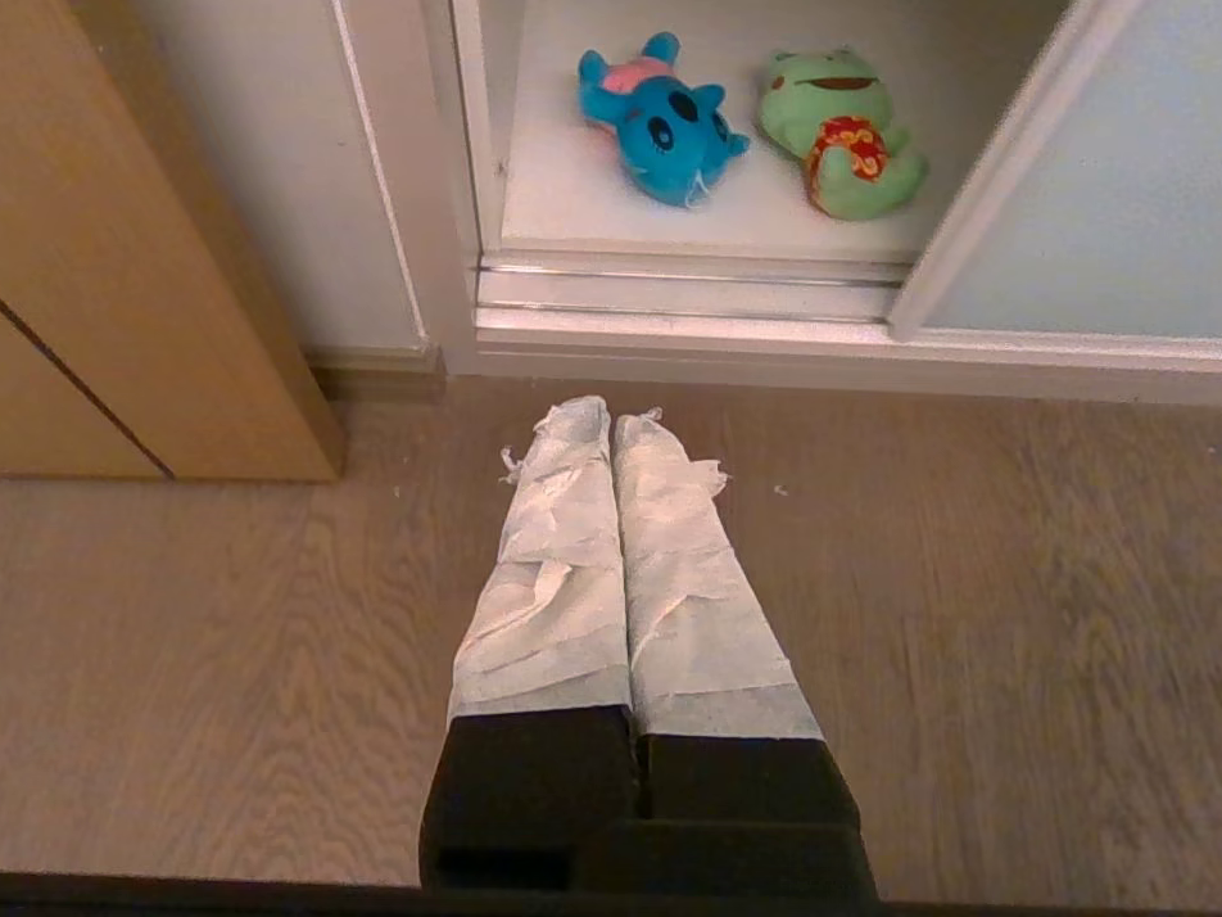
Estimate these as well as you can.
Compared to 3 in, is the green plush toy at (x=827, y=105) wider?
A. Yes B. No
A. Yes
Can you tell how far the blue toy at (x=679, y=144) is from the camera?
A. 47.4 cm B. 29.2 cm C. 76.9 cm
C. 76.9 cm
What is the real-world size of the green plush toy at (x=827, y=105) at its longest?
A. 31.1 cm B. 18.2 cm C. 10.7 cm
B. 18.2 cm
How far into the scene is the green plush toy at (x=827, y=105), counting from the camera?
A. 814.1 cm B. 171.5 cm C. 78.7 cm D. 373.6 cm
C. 78.7 cm
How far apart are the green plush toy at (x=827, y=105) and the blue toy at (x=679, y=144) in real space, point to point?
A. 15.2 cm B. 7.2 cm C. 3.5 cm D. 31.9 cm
A. 15.2 cm
